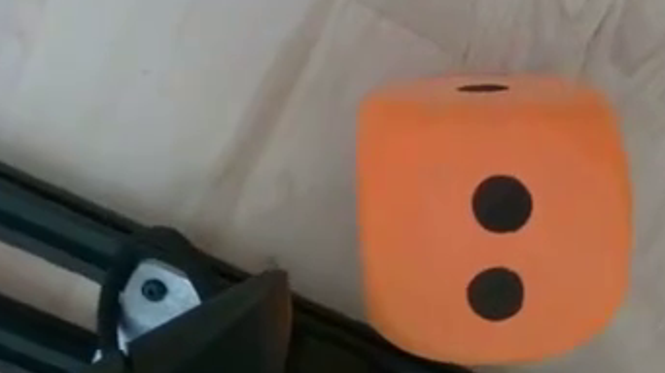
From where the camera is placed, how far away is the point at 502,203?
0.171 meters

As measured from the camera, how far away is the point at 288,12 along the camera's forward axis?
0.237 m

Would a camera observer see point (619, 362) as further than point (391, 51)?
Yes

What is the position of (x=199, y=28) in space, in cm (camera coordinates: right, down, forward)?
(-4.8, -5.9, 24.2)

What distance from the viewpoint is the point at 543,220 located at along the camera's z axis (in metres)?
0.171

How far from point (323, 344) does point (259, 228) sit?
69mm

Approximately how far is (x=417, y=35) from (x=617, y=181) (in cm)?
9.8

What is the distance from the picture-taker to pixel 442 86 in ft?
0.700

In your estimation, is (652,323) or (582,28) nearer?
(582,28)

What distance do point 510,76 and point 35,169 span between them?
18.7cm

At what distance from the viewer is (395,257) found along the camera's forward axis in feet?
0.584

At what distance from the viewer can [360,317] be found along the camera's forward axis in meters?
0.268

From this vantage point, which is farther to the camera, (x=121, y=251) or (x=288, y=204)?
(x=288, y=204)

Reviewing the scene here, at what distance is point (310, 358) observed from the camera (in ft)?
0.686

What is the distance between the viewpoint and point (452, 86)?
21.2 centimetres

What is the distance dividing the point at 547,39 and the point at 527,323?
0.112m

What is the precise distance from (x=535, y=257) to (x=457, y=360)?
38mm

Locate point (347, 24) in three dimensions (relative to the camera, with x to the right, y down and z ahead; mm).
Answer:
(6, -61, 236)

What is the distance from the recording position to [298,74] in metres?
0.245

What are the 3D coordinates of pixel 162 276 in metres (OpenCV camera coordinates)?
(-0.057, 0.031, 0.227)

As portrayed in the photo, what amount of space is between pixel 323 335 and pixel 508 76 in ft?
0.379
